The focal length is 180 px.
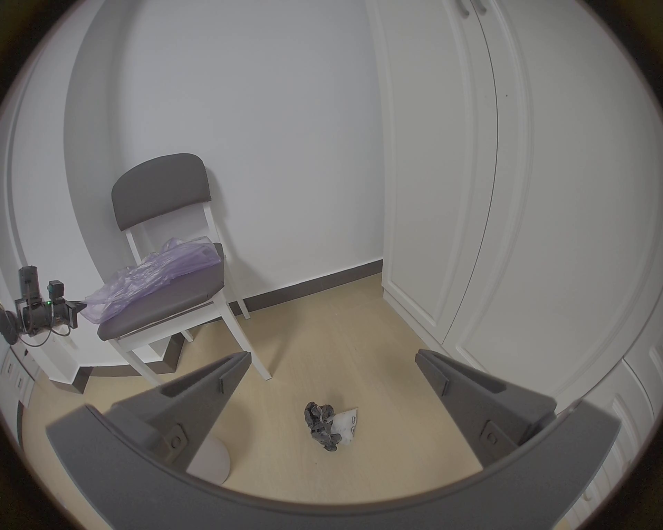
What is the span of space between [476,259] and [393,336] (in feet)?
1.53

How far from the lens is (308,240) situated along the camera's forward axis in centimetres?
83.8

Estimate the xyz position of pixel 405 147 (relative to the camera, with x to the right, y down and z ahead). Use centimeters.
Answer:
(22.0, -35.5, 45.2)

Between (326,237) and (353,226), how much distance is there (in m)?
0.15

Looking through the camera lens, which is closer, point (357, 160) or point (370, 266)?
point (357, 160)

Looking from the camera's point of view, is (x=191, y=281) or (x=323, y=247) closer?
(x=191, y=281)

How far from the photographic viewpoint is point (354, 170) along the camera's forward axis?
75.0 centimetres

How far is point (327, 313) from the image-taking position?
2.782ft

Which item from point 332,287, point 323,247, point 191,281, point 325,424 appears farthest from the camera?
point 332,287

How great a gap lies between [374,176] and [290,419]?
103.1cm

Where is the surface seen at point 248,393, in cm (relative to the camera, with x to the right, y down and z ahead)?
(-30.0, 45.9, 51.9)

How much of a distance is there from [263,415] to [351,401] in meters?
0.29

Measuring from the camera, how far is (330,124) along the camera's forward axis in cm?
62.0

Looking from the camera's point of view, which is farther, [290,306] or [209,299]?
[290,306]

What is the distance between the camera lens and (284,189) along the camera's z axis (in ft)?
2.27

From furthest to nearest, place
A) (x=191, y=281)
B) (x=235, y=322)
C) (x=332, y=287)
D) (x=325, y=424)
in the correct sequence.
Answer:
(x=332, y=287)
(x=235, y=322)
(x=191, y=281)
(x=325, y=424)

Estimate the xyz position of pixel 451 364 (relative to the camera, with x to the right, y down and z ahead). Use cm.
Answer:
(5.6, 4.6, 6.7)

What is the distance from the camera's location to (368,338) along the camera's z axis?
0.70 m

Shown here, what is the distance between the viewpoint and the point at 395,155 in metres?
0.50

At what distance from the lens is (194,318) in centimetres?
35.7

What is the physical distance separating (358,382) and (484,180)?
671 mm

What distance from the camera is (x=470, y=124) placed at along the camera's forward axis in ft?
0.81

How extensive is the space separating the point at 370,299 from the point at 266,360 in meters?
0.56
